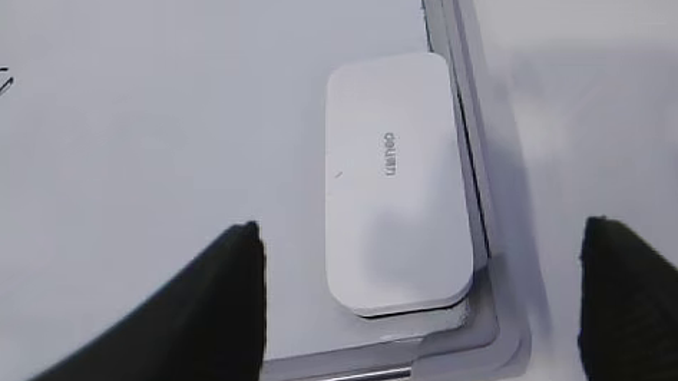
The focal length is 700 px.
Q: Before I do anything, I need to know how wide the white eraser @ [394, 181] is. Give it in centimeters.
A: 5.8
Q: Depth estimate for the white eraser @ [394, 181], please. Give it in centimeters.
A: 29.2
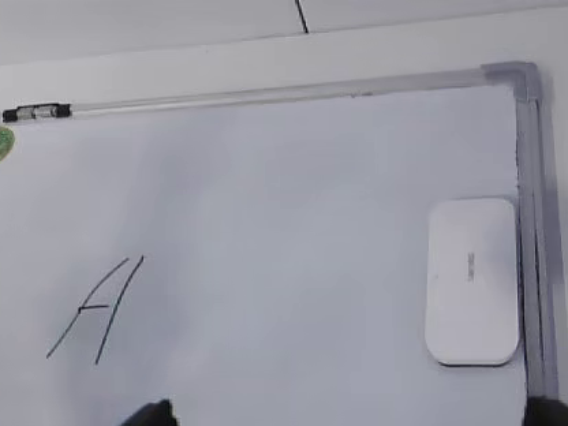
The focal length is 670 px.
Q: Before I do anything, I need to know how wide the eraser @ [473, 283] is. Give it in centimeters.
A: 6.1
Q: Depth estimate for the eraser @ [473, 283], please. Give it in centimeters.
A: 46.4
